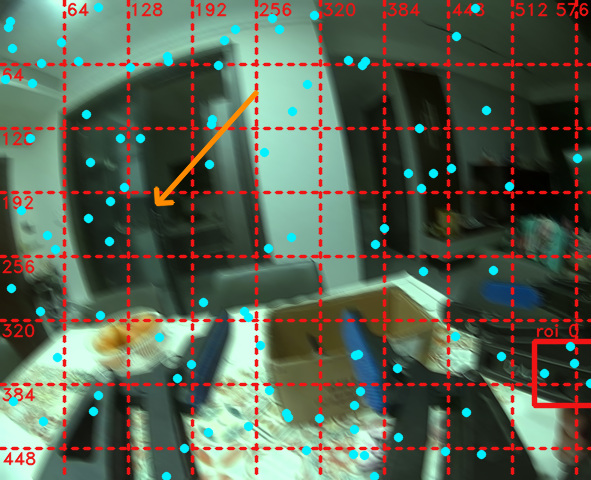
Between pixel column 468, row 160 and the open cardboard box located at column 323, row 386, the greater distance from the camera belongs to pixel column 468, row 160.
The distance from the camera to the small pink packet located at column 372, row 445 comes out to twenty-two centimetres.
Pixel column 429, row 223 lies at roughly two hundred forty-one centimetres from the camera.
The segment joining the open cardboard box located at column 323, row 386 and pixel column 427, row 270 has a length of two hundred fifty-four centimetres.
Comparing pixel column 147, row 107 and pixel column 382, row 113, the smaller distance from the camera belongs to pixel column 147, row 107.
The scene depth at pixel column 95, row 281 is one hundred forty-eight centimetres.
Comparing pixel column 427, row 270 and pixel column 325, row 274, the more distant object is pixel column 427, row 270.
